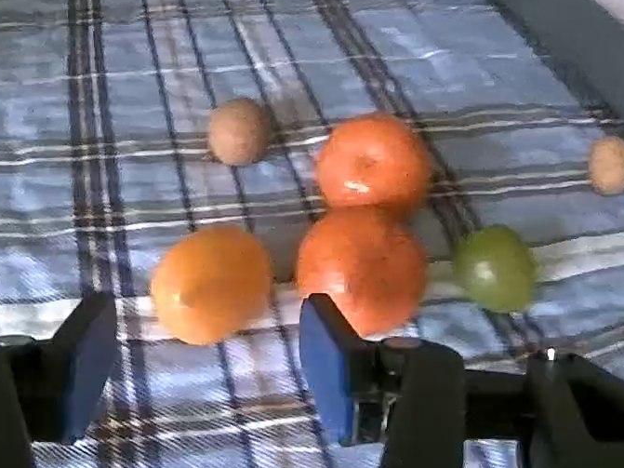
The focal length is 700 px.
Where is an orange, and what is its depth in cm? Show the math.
Location: (212, 284)
Edge pixels: (157, 314), (266, 253)
Apparent size = √((266 − 157)² + (314 − 253)²) = 125 px
True size ≈ 3.6 cm
Depth = focal length × true size ÷ apparent size = 700 × 3.6 ÷ 125 = 20.2 cm
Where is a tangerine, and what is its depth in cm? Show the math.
Location: (373, 162)
Edge pixels: (318, 154), (431, 170)
Apparent size = √((431 − 318)² + (170 − 154)²) = 114 px
True size ≈ 3.9 cm
Depth = focal length × true size ÷ apparent size = 700 × 3.9 ÷ 114 = 23.9 cm
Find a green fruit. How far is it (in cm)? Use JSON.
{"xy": [491, 262], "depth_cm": 20.3}
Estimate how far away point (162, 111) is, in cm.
28.5
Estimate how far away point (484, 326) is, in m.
0.21
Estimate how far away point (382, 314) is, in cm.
19.0
